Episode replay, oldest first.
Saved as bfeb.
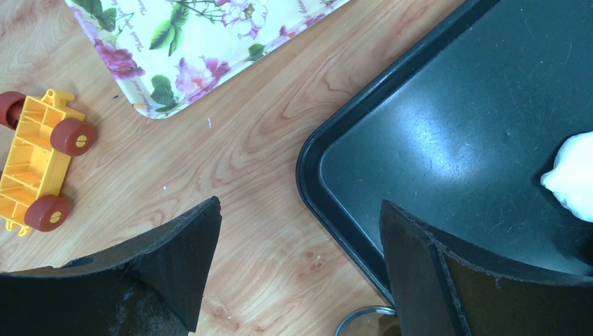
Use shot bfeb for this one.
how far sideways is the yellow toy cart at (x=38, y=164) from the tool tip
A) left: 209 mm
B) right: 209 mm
A)
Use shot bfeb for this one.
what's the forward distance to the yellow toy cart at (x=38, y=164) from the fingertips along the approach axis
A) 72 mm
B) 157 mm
A)
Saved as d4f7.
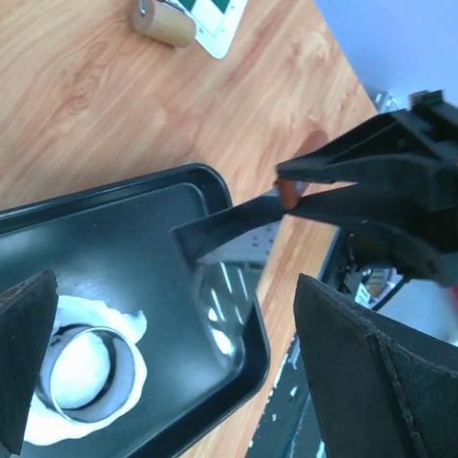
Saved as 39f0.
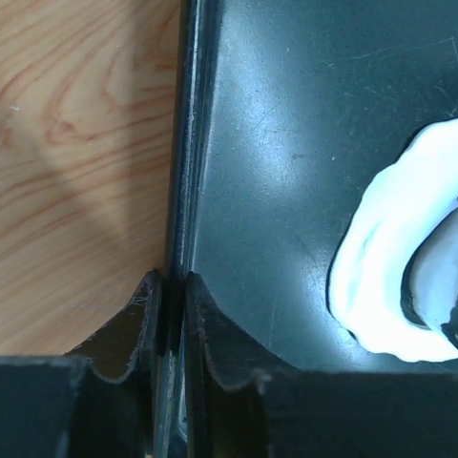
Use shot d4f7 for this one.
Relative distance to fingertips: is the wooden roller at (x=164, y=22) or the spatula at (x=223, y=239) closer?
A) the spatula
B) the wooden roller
A)
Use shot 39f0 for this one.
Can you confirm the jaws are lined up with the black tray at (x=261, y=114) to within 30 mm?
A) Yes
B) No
B)
